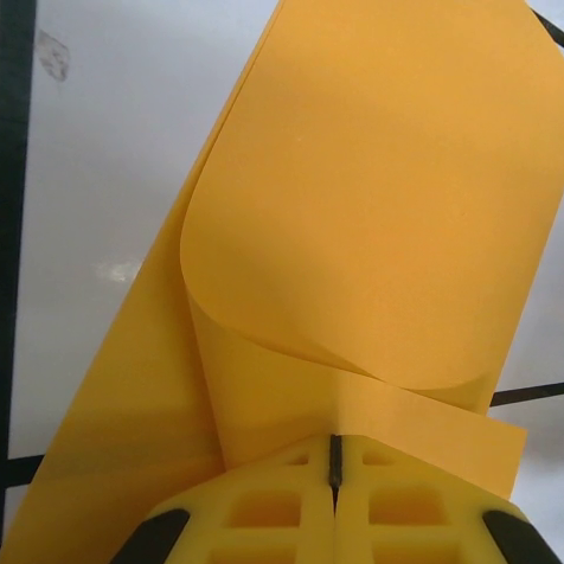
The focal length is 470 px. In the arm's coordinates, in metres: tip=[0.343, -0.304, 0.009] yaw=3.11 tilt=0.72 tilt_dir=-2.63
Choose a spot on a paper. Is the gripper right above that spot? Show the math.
Paper: at (390, 200)
Where the gripper would land: (329, 454)
Gap right in the picture: about 0.015 m
Gap up in the picture: about 0.052 m
Picture right, in the arm's axes = (cos(yaw), sin(yaw)) = (cos(3.11), sin(3.11)) = (-1.000, 0.032)
Picture up, in the arm's axes = (-sin(yaw), cos(yaw)) = (-0.032, -1.000)
Move = gap right * picture right + gap up * picture up = 0.015 * (-1.000, 0.032) + 0.052 * (-0.032, -1.000) = (-0.017, -0.052) m
New position = tip + move = (0.343, -0.304) + (-0.017, -0.052) = (0.326, -0.356) m
Length of the move = sqrt((-0.017)^2 + (-0.052)^2) = 0.055 m
Lined up (within 0.02 m)? 0.055 >= 0.02, so no
